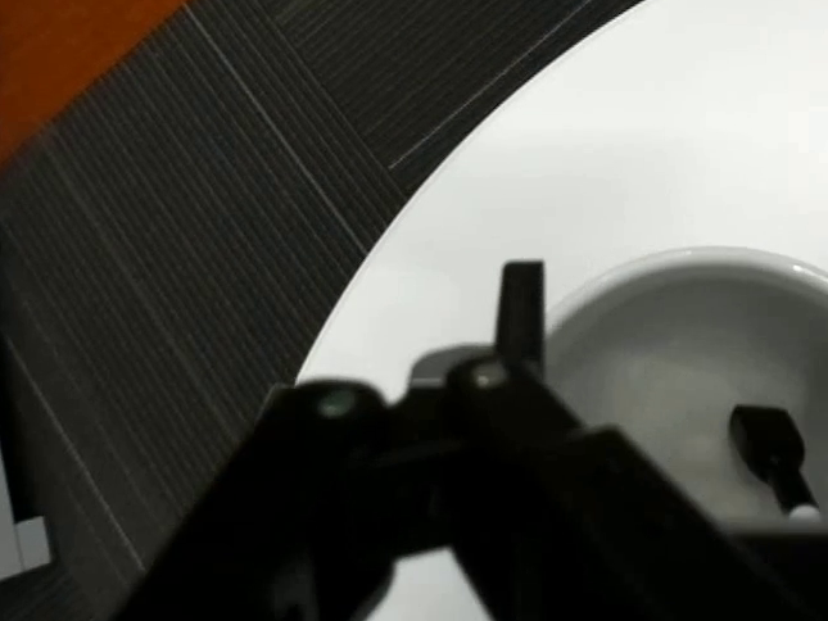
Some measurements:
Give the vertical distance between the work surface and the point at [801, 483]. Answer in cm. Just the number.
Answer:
2.4
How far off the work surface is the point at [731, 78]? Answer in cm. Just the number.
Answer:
0.0
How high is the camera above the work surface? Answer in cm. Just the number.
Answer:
32.0
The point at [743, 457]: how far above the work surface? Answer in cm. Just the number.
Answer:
1.6
